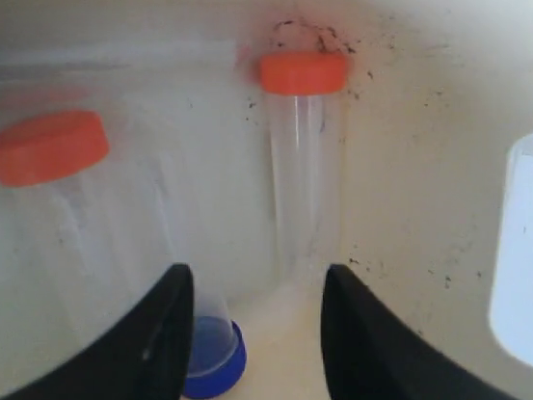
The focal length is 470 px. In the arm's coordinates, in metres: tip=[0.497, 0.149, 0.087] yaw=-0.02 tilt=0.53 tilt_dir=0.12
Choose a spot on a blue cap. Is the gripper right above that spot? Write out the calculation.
Blue cap: pixel (206, 386)
Where the gripper would land: (152, 198)
Offset right in the image ~ 0.008 m
Offset up in the image ~ -0.070 m
Image right, in the arm's axes = (cos(yaw), sin(yaw)) = (cos(-0.02), sin(-0.02)) = (1.000, -0.020)
Image up, in the arm's axes = (-sin(yaw), cos(yaw)) = (0.020, 1.000)
Move = offset right * image right + offset up * image up = 0.008 * (1.000, -0.020) + (-0.070) * (0.020, 1.000) = (0.007, -0.070) m
Target = tip + move = (0.497, 0.149) + (0.007, -0.070) = (0.504, 0.079) m
Length of the move = sqrt(0.007**2 + (-0.070)**2) = 0.070 m
Lined up (within 0.02 m)? 0.070 >= 0.02, so no
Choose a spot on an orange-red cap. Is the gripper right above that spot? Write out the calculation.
Orange-red cap: pixel (44, 148)
Where the gripper would land: (152, 198)
Offset right in the image ~ -0.040 m
Offset up in the image ~ 0.029 m
Image right, in the arm's axes = (cos(yaw), sin(yaw)) = (cos(-0.02), sin(-0.02)) = (1.000, -0.020)
Image up, in the arm's axes = (-sin(yaw), cos(yaw)) = (0.020, 1.000)
Move = offset right * image right + offset up * image up = -0.040 * (1.000, -0.020) + 0.029 * (0.020, 1.000) = (-0.039, 0.030) m
Target = tip + move = (0.497, 0.149) + (-0.039, 0.030) = (0.458, 0.179) m
Length of the move = sqrt((-0.039)**2 + 0.030**2) = 0.049 m
Lined up (within 0.02 m)? 0.049 >= 0.02, so no
